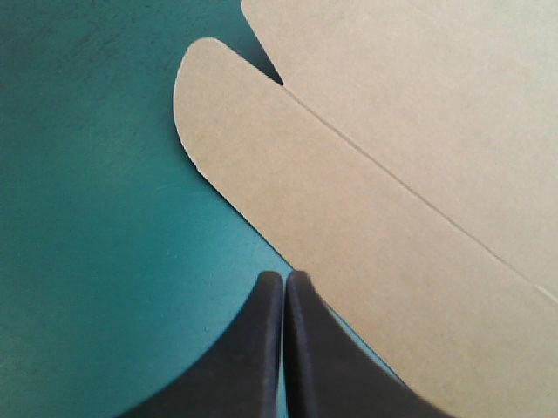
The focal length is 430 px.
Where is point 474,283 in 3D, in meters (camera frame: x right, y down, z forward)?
(0.139, 0.067, 0.306)

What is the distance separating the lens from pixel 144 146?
373 mm

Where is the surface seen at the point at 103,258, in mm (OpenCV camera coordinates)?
(-130, 52, 322)

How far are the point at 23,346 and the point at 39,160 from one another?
0.153 metres

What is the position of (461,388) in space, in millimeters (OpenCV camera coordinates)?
(115, 126, 273)

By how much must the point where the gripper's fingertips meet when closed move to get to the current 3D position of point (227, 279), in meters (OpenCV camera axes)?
(-0.037, 0.034, 0.189)

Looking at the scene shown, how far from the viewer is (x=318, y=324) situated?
89 millimetres

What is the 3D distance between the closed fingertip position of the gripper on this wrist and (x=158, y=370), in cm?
19.7

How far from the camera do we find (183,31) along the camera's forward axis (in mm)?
444

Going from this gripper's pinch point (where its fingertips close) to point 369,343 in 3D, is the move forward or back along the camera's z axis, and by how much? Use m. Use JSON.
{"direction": "forward", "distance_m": 0.165}

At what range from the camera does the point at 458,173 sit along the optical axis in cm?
35.1

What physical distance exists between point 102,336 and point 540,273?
0.305m

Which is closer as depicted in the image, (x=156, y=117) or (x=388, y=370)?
(x=388, y=370)

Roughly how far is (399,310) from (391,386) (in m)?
0.244

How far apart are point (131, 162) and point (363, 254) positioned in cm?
20.5

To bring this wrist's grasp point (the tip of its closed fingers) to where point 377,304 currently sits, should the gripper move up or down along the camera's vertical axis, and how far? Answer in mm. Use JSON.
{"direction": "down", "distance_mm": 48}

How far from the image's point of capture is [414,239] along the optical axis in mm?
325

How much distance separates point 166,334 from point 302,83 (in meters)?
0.250

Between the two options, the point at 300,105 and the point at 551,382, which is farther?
the point at 300,105

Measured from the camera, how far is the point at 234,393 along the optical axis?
0.214 feet

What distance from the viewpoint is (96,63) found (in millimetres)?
424

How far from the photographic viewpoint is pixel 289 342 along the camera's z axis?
0.093 meters

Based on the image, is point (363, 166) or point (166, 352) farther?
point (363, 166)

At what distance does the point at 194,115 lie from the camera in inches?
15.25

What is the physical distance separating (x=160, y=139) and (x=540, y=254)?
0.310 meters
